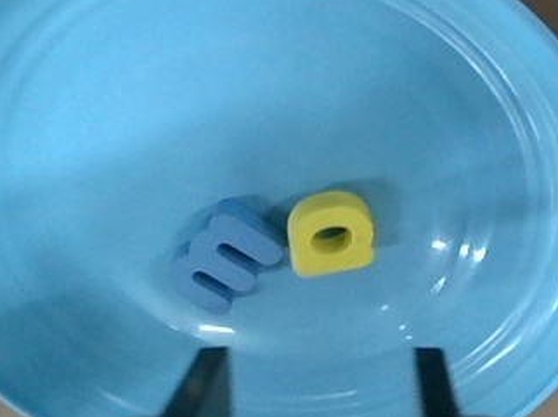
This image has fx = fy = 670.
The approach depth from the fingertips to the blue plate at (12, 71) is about 0.010 m.
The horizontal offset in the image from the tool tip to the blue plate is 0.078 m left.
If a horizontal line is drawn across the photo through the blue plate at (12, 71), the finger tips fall below it.
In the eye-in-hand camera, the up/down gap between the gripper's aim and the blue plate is 0.076 m up.
